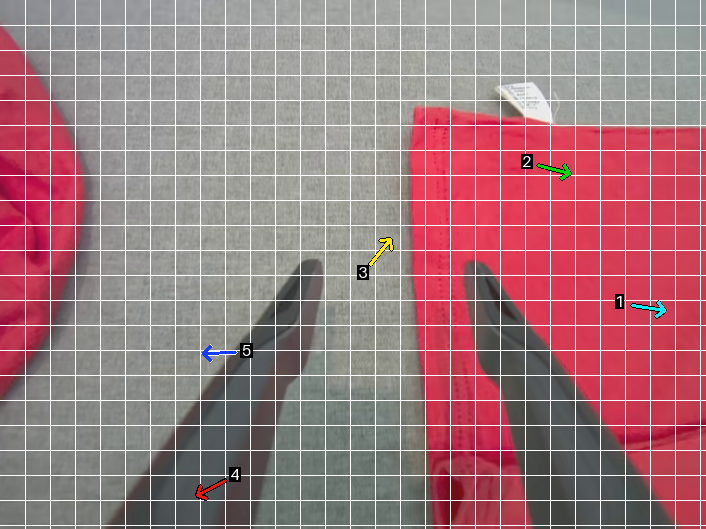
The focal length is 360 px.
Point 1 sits 0.15 m from the camera.
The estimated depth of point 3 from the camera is 0.16 m.
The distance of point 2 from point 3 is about 0.10 m.
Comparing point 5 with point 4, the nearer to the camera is point 4.
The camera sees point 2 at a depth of 0.17 m.
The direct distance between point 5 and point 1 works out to 0.20 m.
